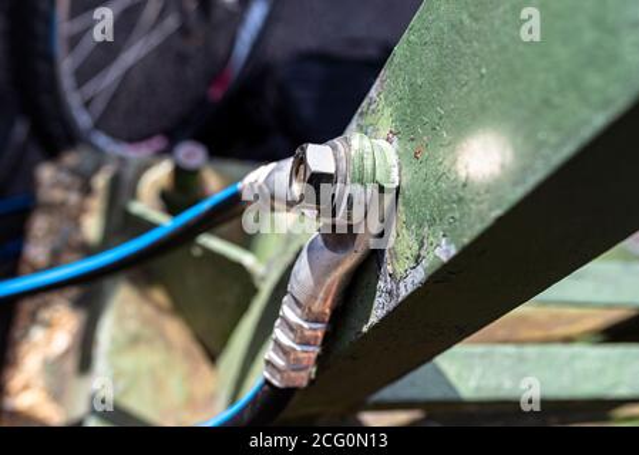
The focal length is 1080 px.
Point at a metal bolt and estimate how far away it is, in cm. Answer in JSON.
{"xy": [312, 174], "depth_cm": 31.5}
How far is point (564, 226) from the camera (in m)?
0.281
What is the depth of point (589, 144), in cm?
26.0
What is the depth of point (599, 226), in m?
0.282
